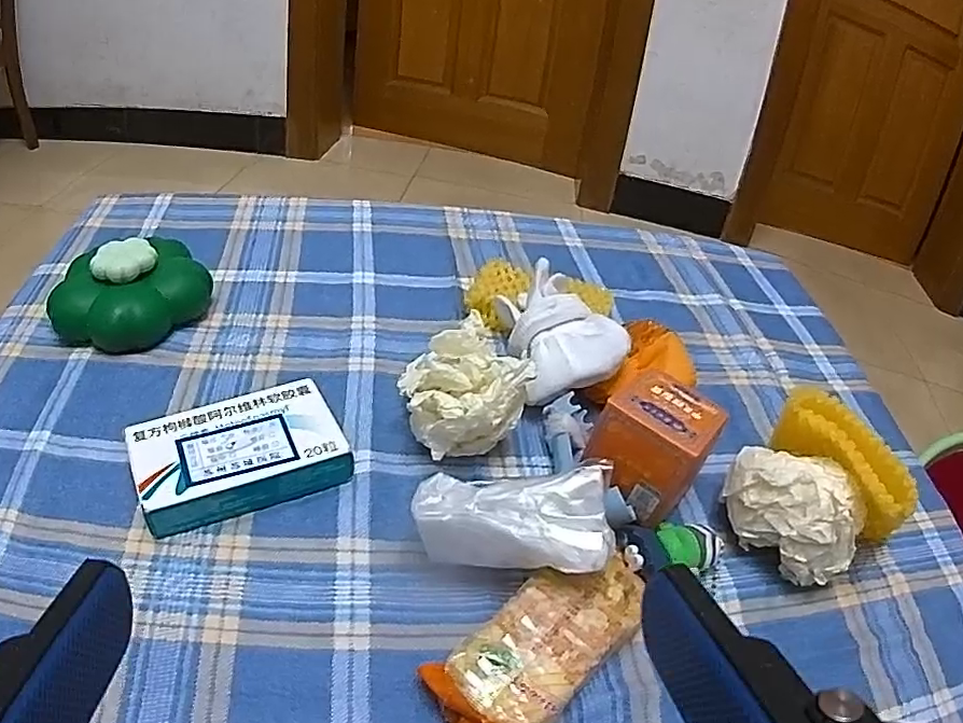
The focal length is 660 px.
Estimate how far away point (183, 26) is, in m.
1.729
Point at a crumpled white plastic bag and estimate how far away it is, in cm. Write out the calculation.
Position in the image: (507, 523)
Edge pixels: (416, 528), (607, 518)
Span in the image = √((607 − 416)² + (528 − 518)²) = 191 px
Actual span ≈ 6.8 cm
Depth = focal length × actual span / span in the image = 660 × 6.8 / 191 = 23.5 cm
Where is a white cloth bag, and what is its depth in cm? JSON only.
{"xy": [561, 339], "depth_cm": 31.0}
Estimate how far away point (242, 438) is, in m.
0.270
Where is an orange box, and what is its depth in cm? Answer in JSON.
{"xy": [653, 431], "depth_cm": 24.5}
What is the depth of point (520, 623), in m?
0.210
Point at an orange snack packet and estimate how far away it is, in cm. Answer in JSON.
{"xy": [540, 657], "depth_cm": 20.0}
